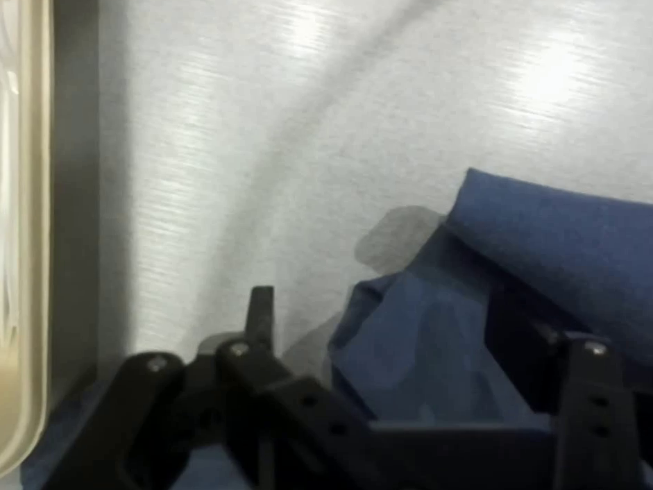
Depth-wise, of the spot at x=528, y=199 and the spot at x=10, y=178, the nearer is the spot at x=528, y=199.
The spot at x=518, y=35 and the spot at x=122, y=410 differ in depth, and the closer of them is the spot at x=122, y=410.
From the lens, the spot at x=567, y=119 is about 21.5 centimetres away.
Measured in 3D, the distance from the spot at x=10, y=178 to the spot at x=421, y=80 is 16.7 centimetres.
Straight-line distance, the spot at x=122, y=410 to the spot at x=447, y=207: 15.5 centimetres.
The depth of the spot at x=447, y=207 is 21.3 centimetres.
